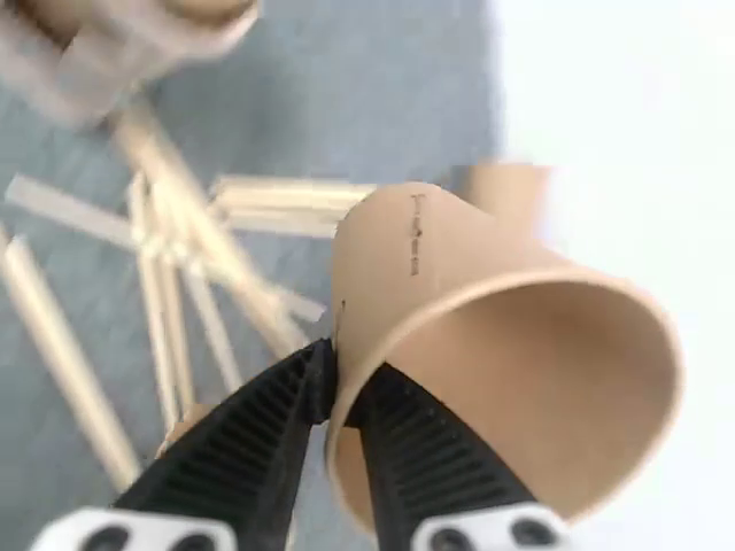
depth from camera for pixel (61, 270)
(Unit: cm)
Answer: Maybe 26.9 cm.
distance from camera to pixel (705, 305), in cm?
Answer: Depth: 40.4 cm.
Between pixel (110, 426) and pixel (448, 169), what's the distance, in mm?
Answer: Around 342 mm, point to point.
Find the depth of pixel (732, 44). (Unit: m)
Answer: That's 0.341 m.
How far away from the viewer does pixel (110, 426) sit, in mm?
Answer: Pixel (110, 426) sits about 289 mm away.
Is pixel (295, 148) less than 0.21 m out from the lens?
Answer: no
